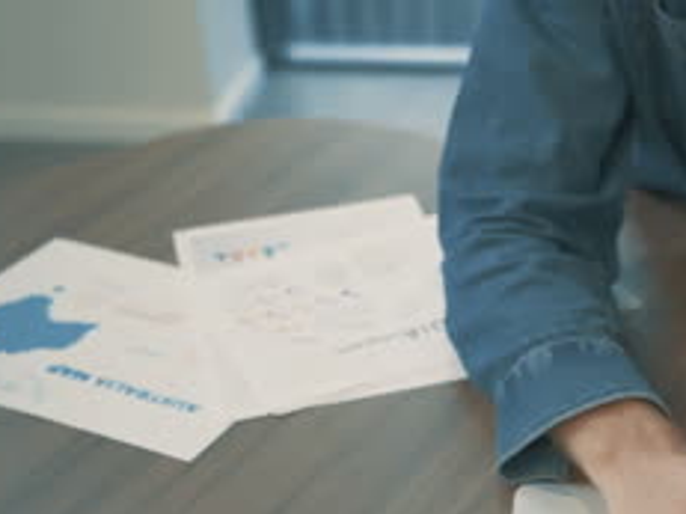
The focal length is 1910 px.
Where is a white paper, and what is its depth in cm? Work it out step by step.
Pixel: (334, 319)
Edge pixels: (209, 334), (443, 304)
Span in the image = √((443 − 209)² + (334 − 304)²) = 236 px
Real span ≈ 16.5 cm
Depth = focal length × real span ÷ span in the image = 1910 × 16.5 ÷ 236 = 133.5 cm
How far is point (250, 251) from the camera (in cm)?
142.1
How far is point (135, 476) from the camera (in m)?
1.183
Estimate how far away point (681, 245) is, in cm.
140.4
